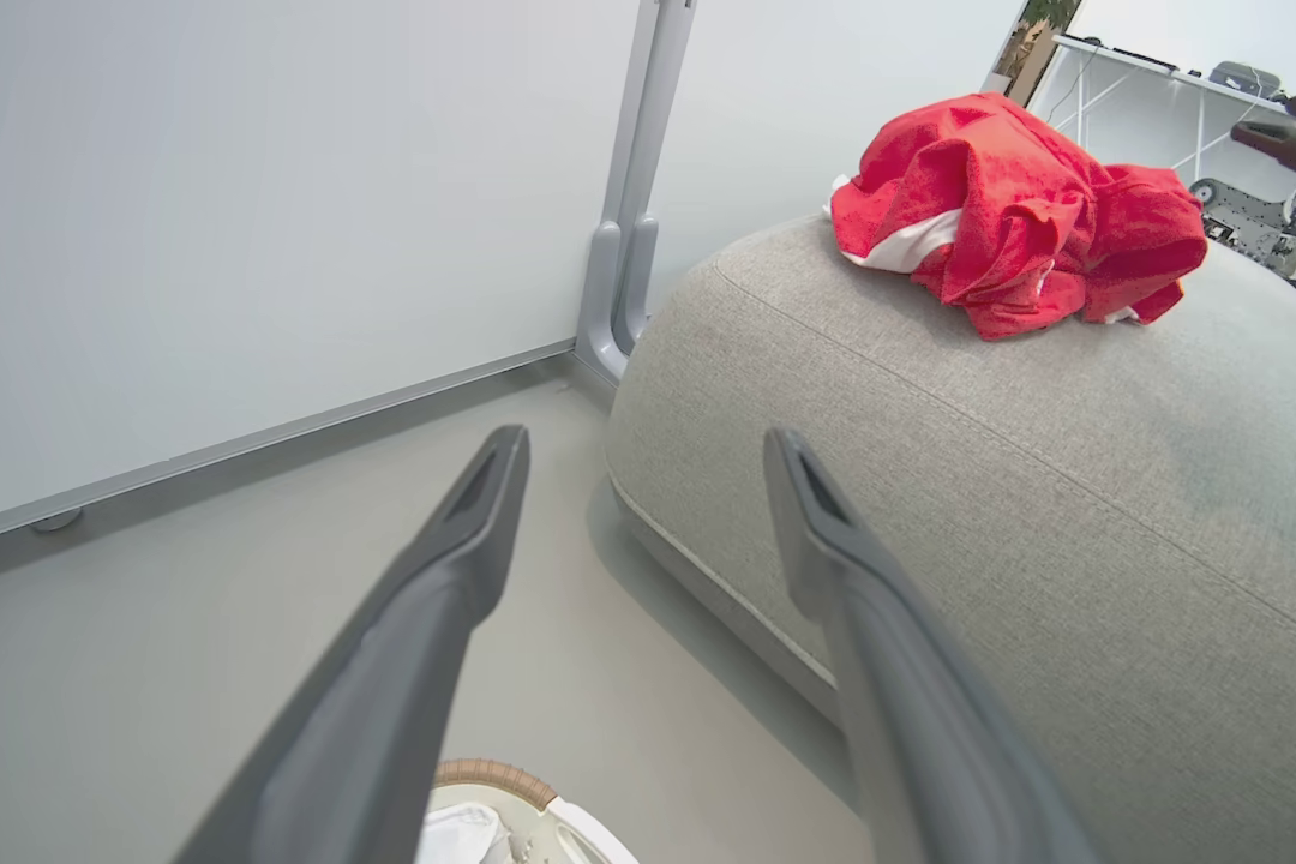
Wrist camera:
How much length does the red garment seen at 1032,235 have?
23.7 centimeters.

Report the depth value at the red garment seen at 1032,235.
31.9 centimeters.

